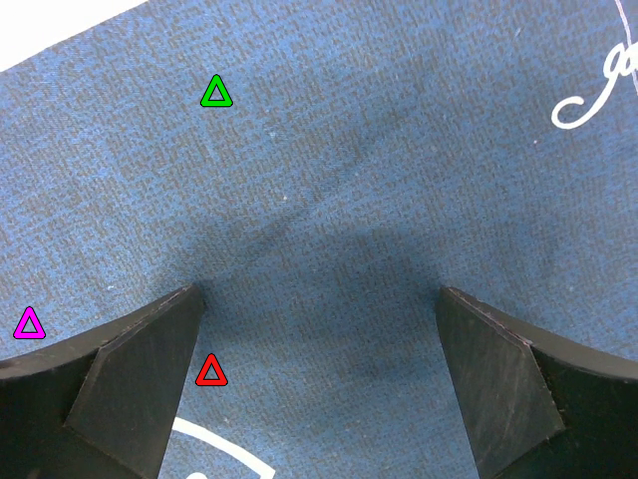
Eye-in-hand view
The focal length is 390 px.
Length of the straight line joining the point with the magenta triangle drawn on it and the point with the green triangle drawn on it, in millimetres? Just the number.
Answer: 114
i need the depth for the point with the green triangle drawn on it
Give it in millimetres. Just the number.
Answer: 138
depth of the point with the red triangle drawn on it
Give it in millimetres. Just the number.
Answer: 153
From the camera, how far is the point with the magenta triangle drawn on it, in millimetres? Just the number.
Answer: 149
